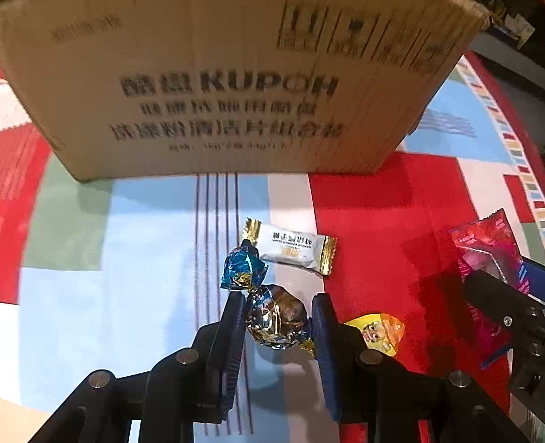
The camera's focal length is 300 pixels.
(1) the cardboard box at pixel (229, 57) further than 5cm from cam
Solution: Yep
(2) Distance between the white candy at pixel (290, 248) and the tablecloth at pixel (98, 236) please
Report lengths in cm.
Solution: 12.7cm
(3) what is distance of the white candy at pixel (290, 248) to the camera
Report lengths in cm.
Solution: 17.9cm
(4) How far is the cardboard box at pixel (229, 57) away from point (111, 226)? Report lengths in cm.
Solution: 13.4cm
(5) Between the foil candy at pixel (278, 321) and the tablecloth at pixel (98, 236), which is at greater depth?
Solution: The tablecloth
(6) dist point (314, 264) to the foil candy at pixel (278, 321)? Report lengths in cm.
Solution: 7.0cm
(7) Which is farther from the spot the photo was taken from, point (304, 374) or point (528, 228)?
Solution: Point (528, 228)
